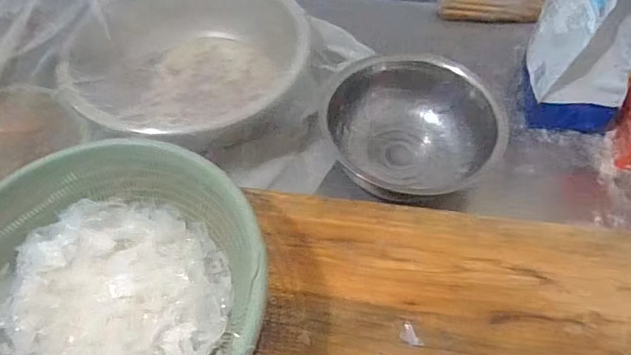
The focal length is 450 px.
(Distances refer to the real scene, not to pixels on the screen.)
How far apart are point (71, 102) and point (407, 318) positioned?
54.8 cm

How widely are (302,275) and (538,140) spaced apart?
475 millimetres

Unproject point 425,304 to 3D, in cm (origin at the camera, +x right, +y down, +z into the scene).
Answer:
(12.4, 14.8, 53.3)

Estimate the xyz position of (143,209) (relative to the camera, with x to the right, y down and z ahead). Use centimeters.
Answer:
(-20.8, 3.9, 52.3)

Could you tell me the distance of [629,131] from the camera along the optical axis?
73.0cm

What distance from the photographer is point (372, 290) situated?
539mm

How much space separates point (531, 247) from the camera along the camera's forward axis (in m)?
0.577

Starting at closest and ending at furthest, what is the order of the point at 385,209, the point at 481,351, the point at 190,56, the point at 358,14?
1. the point at 481,351
2. the point at 385,209
3. the point at 190,56
4. the point at 358,14

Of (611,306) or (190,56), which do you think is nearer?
(611,306)

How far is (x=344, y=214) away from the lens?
1.938 ft

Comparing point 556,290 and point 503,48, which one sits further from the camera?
point 503,48

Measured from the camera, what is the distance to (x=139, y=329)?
0.437 metres

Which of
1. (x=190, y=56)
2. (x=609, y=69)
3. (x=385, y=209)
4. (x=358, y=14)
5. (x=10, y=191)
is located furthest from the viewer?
(x=358, y=14)

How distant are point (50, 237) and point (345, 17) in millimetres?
789

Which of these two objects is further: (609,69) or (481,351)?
(609,69)

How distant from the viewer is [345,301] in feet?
1.740

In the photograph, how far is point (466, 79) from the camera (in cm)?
70.3

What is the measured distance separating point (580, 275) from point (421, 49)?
0.585 metres

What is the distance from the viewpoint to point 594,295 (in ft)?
1.797

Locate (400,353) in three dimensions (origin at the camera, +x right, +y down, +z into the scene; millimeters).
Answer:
(91, 194, 504)

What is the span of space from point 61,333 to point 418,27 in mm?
864

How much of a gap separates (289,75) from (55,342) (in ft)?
1.474

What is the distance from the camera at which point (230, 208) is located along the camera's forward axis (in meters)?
0.465
